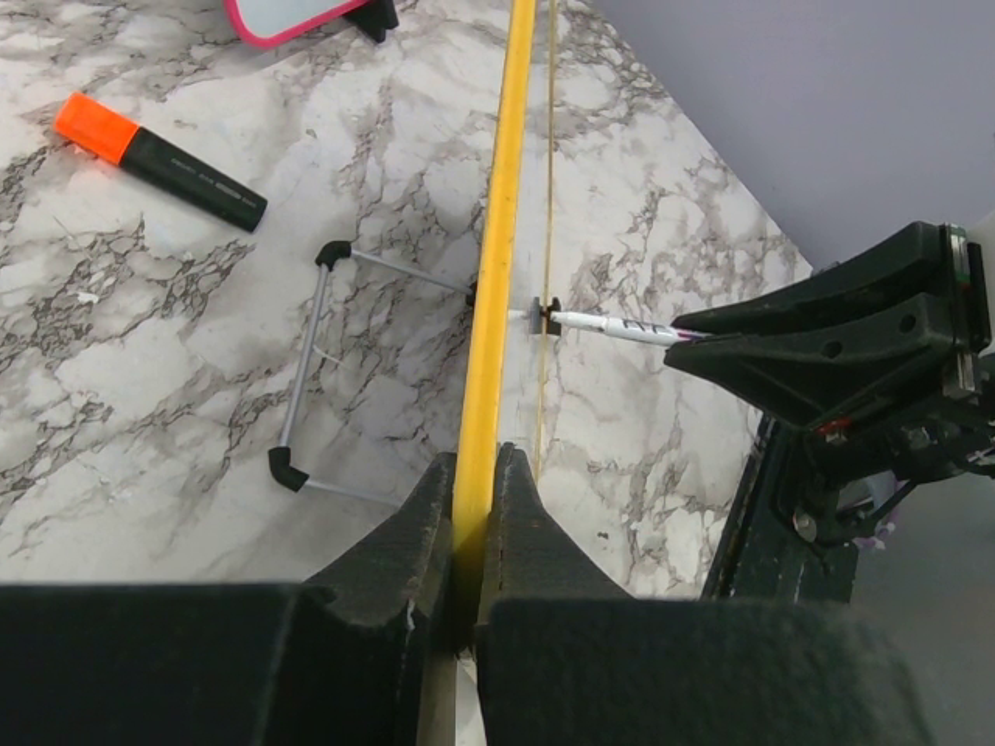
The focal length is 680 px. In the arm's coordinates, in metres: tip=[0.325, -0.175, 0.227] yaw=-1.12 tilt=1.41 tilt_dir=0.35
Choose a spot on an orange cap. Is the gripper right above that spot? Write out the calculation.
Orange cap: at (103, 131)
Where the gripper would land: (241, 614)
Offset right in the image ≈ -0.116 m
Offset up in the image ≈ 0.222 m
Image right, in the arm's axes = (cos(yaw), sin(yaw)) = (cos(-1.12), sin(-1.12)) = (0.436, -0.900)
Image up, in the arm's axes = (-sin(yaw), cos(yaw)) = (0.900, 0.436)
Move = offset right * image right + offset up * image up = -0.116 * (0.436, -0.900) + 0.222 * (0.900, 0.436) = (0.149, 0.201) m
Goal = tip + move = (0.325, -0.175) + (0.149, 0.201) = (0.474, 0.026) m
Distance to move = sqrt(0.149^2 + 0.201^2) = 0.250 m
Lined up (within 0.02 m)? 0.250 >= 0.02, so no
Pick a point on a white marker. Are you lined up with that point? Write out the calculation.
White marker: at (661, 334)
Where the gripper would land: (241, 614)
Offset right in the image ≈ 0.152 m
Offset up in the image ≈ 0.130 m
Image right, in the arm's axes = (cos(yaw), sin(yaw)) = (cos(-1.12), sin(-1.12)) = (0.436, -0.900)
Image up, in the arm's axes = (-sin(yaw), cos(yaw)) = (0.900, 0.436)
Move = offset right * image right + offset up * image up = 0.152 * (0.436, -0.900) + 0.130 * (0.900, 0.436) = (0.183, -0.080) m
Goal = tip + move = (0.325, -0.175) + (0.183, -0.080) = (0.508, -0.255) m
Distance to move = sqrt(0.183^2 + (-0.080)^2) = 0.200 m
Lined up (within 0.02 m)? 0.200 >= 0.02, so no
